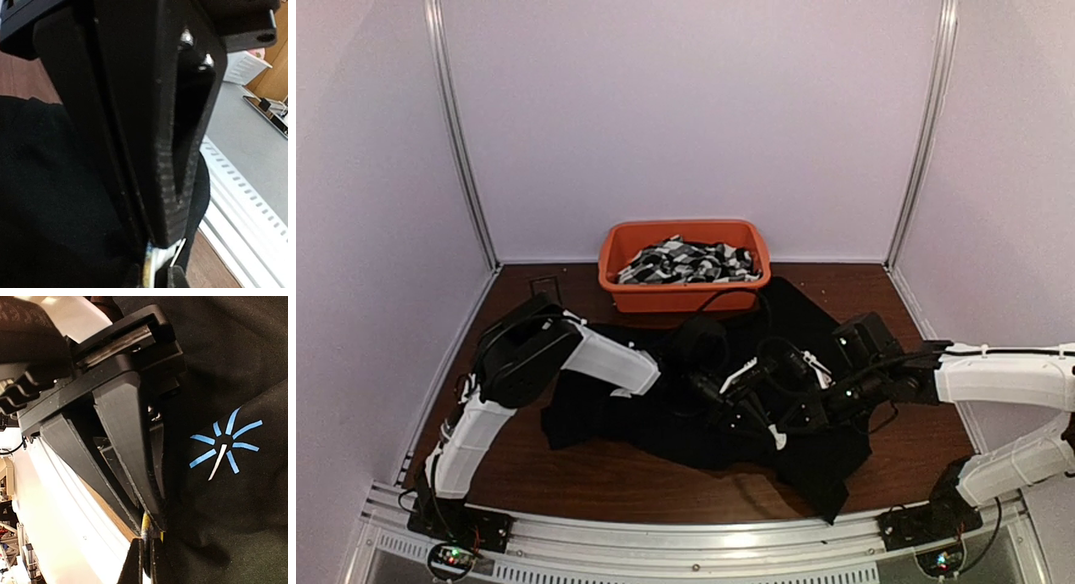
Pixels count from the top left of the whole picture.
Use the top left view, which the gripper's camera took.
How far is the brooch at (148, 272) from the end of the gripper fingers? 1.7cm
